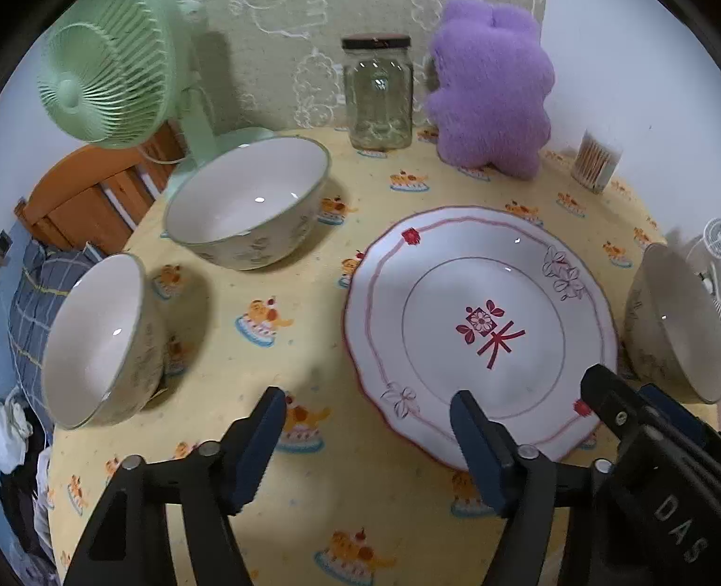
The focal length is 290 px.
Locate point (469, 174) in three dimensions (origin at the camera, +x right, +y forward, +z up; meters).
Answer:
(0.115, 0.274, 0.128)

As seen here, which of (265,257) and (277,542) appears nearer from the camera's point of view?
(277,542)

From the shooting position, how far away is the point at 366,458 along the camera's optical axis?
0.457 ft

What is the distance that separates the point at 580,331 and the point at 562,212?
0.156 meters

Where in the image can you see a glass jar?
(377, 92)

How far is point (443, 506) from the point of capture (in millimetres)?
119

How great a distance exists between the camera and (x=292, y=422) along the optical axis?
0.503ft

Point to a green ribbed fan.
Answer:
[105, 68]

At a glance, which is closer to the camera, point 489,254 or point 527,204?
point 489,254

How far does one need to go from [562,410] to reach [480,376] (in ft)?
0.182

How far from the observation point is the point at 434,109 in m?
0.252

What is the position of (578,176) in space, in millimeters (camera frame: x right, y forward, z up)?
(280, 273, 160)

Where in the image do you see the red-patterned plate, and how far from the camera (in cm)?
[481,327], 17.2 cm

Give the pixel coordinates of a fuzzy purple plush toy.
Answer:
[490,78]

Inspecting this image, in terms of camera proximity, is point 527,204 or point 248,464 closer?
point 248,464

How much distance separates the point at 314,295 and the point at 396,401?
101mm

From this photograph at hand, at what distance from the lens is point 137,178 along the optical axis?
43.1 cm

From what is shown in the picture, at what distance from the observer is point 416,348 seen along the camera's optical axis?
0.168 meters

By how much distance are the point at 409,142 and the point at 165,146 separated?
0.400 meters

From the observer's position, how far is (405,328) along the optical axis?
0.569 ft

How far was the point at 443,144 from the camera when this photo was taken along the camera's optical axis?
0.273 meters
